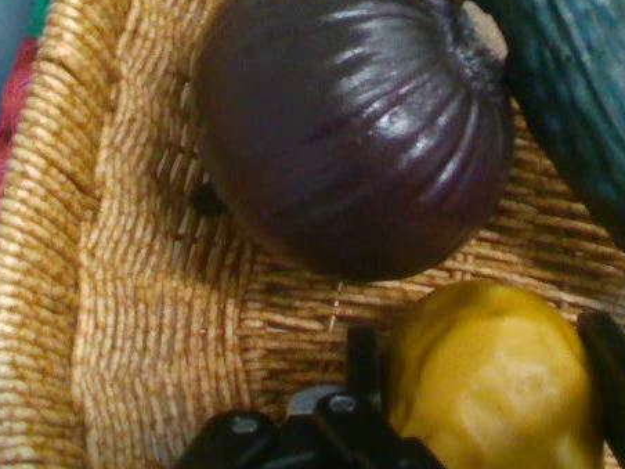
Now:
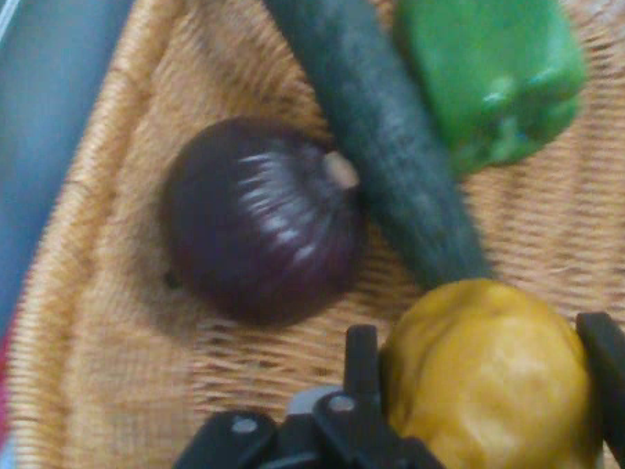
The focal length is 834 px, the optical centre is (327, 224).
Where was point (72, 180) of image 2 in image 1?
[46, 57]
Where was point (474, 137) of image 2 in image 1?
out of view
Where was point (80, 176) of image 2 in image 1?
[59, 50]
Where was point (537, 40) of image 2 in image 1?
out of view
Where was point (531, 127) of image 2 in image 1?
out of view
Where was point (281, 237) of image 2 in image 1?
[404, 144]
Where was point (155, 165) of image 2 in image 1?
[167, 31]
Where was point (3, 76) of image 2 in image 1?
out of view
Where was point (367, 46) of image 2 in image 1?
out of view
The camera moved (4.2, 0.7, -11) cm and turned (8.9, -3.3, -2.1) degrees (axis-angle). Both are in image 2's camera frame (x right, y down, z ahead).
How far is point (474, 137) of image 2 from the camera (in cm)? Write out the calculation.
Same point in image 1: out of view, so can't triangulate
Depth by eye: about 31.9 cm
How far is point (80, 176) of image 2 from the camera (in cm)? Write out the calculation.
Same point in image 1: (59, 50)
Lens distortion: small
Without the rotation = (59, 50) rotated by (-8.9, 3.3, 2.1) degrees = (120, 175)
Shift in x = 120 - 80 = 40 px
Pixels from centre = 120 - 327 = -207 px
Depth = (focal length * move right - pixels from centre * move ahead) / shift = (834 * 4.2 - (-207) * (-11)) / 40 = (3502.8 - 2277) / 40 = 1225.8 / 40 = 30.6 cm
